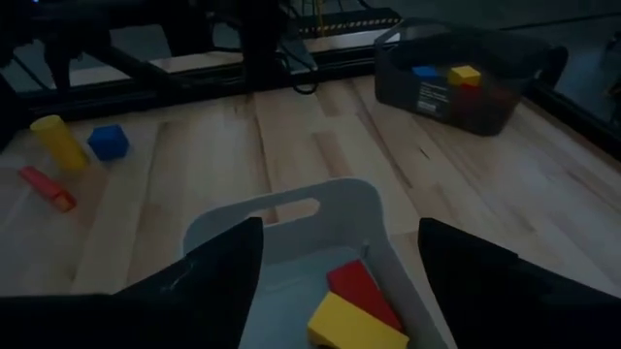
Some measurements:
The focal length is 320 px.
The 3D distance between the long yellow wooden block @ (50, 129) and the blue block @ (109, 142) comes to 55 mm.
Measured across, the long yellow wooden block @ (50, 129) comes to 29 mm.
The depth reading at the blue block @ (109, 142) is 376 mm.
